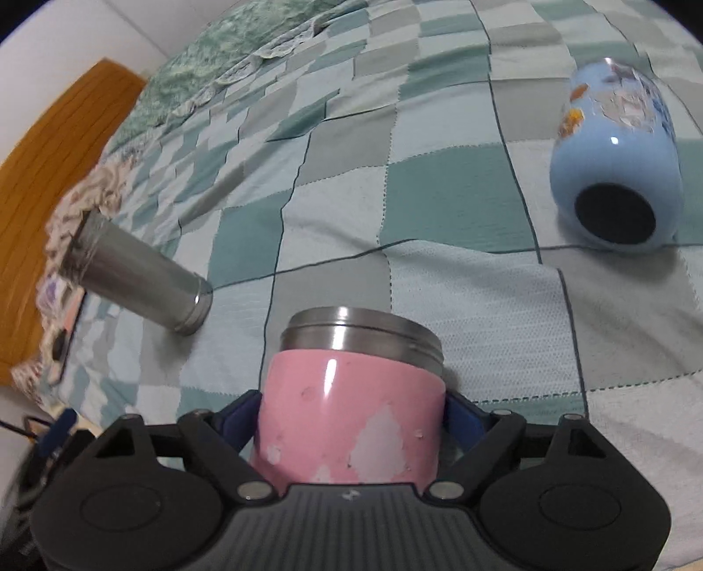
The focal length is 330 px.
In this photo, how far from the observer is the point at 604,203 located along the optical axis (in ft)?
0.39

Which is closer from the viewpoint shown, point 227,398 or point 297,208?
point 227,398

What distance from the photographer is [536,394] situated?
5.46 inches

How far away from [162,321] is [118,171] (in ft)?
3.22

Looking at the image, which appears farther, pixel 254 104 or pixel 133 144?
pixel 133 144

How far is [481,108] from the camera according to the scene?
23.7 centimetres

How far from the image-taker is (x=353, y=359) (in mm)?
102

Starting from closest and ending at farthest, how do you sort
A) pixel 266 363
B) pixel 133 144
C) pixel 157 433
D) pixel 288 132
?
pixel 157 433, pixel 266 363, pixel 288 132, pixel 133 144

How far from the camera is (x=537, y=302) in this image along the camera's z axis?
15.3 centimetres

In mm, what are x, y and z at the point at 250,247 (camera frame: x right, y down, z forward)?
(-100, -67, 297)

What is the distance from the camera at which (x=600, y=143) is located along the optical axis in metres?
0.10

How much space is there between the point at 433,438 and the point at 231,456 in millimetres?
70

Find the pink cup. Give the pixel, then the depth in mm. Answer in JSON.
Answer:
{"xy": [349, 408], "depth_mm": 97}

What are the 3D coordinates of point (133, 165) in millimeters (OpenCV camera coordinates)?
(-719, -492, 799)

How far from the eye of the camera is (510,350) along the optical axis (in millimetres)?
153

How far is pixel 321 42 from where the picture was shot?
0.51 metres

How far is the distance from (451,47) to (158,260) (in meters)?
0.42

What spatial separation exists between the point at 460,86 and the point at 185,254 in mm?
369
